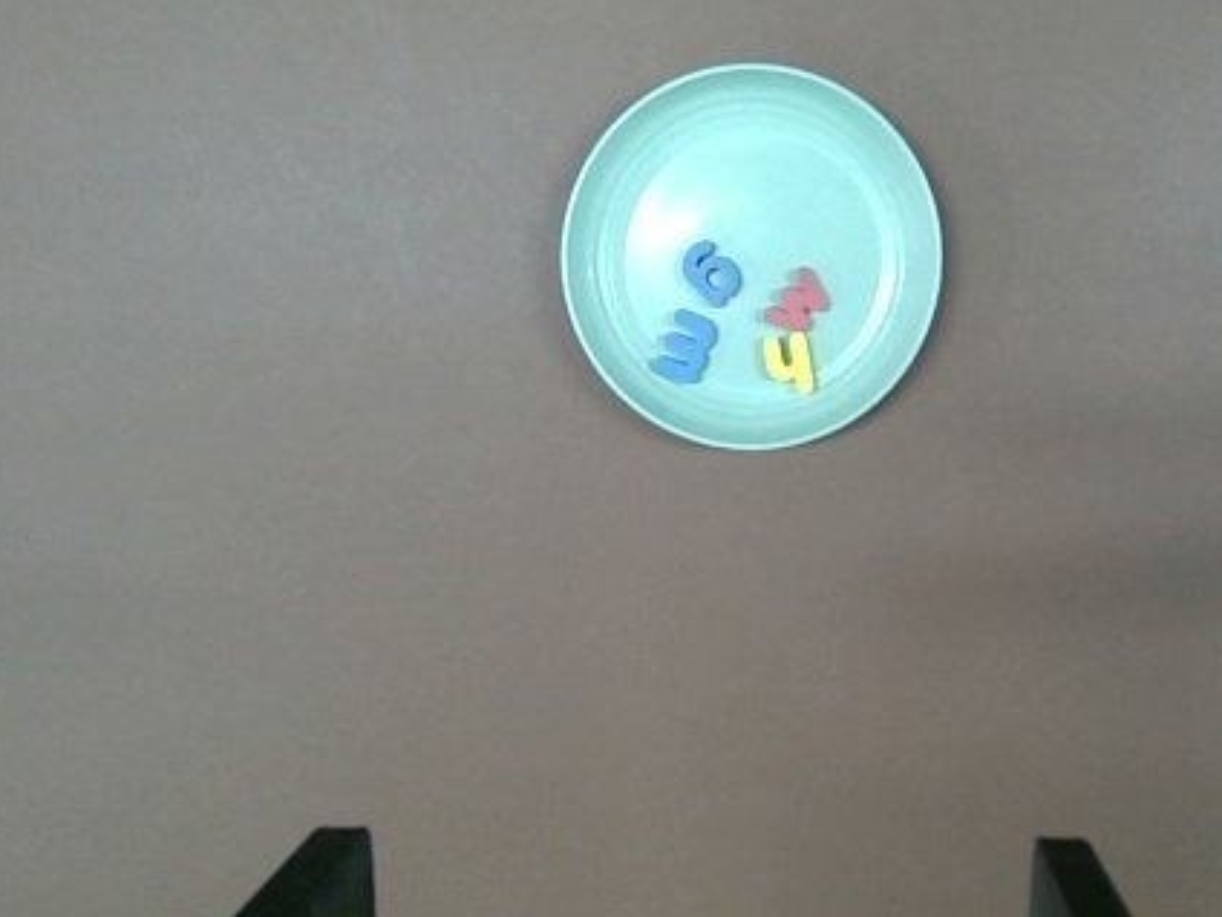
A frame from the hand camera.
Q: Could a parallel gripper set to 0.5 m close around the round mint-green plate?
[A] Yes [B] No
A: [A]
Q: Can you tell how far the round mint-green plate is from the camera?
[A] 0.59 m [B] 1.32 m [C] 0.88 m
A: [A]
